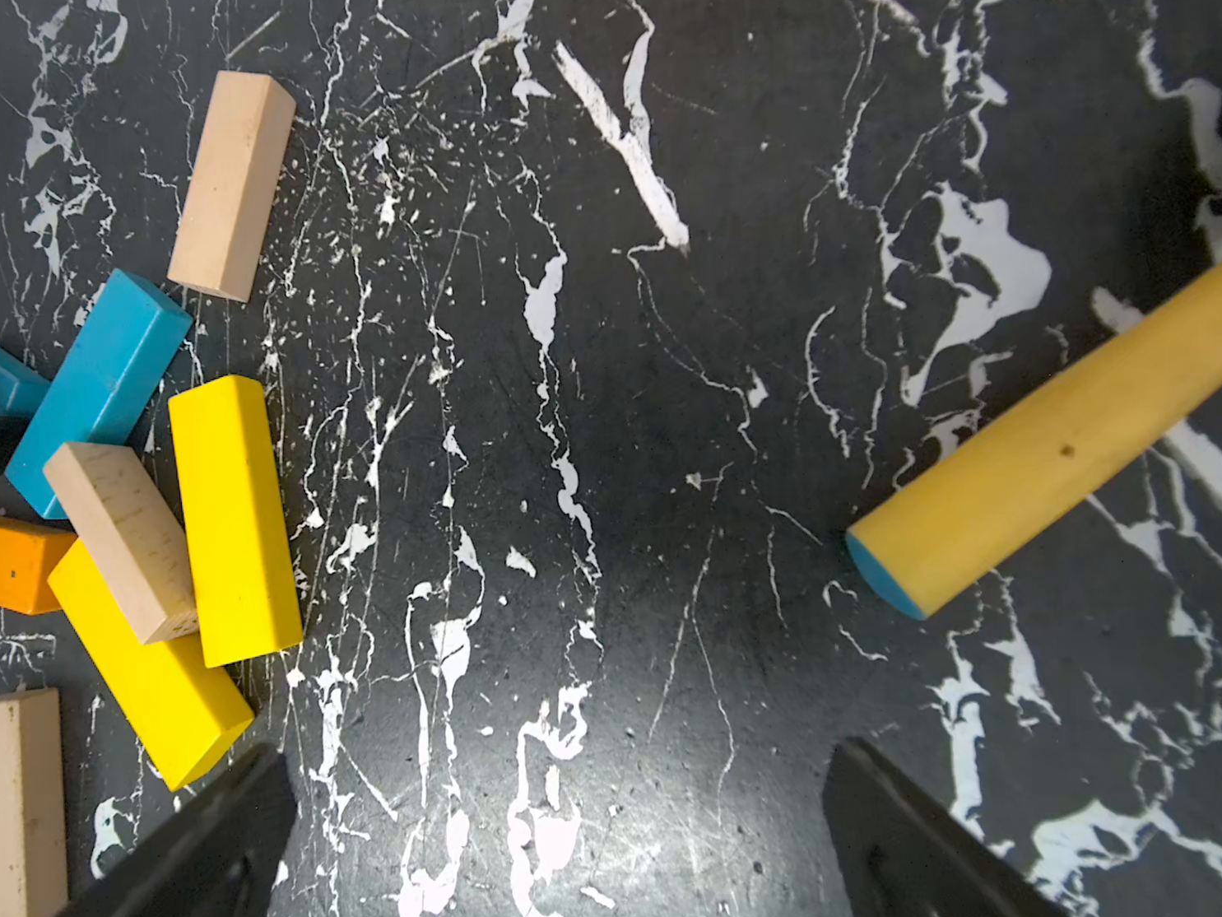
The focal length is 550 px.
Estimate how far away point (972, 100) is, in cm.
15.5
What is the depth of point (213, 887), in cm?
7.1
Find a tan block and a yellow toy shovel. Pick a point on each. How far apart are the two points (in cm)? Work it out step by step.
Tan block: pixel (230, 196), depth ≈ 20.1 cm
Yellow toy shovel: pixel (1047, 453), depth ≈ 12.1 cm
Offset across the image ≈ 24.3 cm
Depth offset = 20.1 - 12.1 = 8.0 cm
Straight-line distance = √(offset across the image² + depth offset²) = √(24.3² + 8.0²) = 25.6 cm
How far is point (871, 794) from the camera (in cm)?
8.7
